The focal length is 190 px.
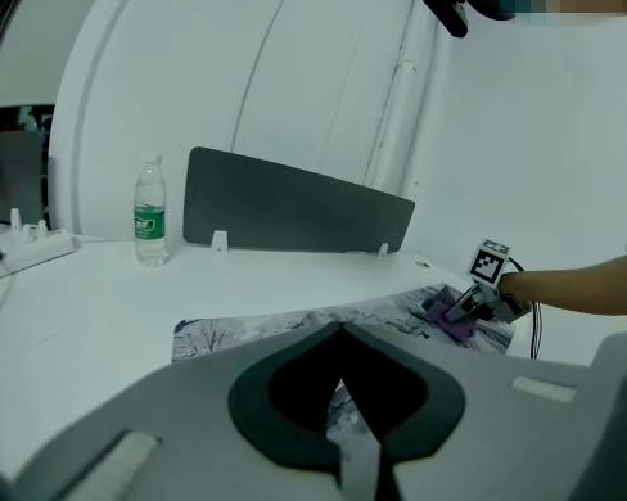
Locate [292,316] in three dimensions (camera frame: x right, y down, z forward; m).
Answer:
(-0.040, 0.121, 0.348)

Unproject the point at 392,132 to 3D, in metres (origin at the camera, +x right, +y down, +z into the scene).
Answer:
(0.283, -0.431, 0.593)

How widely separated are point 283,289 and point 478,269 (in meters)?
0.400

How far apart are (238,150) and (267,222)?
23.7 centimetres

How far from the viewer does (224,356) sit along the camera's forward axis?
71 mm

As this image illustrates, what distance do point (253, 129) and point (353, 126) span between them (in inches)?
14.37

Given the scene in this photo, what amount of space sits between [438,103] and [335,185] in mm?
703

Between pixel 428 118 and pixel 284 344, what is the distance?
0.992 m

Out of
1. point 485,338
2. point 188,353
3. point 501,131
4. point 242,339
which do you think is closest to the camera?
point 188,353

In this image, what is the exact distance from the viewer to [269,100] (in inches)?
18.90

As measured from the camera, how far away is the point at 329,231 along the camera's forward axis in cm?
62.4

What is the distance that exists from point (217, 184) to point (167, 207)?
199 millimetres

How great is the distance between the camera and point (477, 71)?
48.7 cm

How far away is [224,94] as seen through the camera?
42.5cm

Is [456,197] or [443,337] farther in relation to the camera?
[456,197]

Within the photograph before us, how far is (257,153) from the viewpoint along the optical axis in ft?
1.779

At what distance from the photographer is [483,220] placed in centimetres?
62.9

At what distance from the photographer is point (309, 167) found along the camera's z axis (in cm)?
62.9

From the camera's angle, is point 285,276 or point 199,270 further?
point 285,276

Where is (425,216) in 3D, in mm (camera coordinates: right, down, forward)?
(560, -165, 856)

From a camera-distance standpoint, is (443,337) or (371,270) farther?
(371,270)

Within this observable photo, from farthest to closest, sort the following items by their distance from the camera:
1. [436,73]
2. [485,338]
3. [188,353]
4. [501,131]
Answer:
[436,73]
[501,131]
[485,338]
[188,353]

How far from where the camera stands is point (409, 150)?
2.477ft
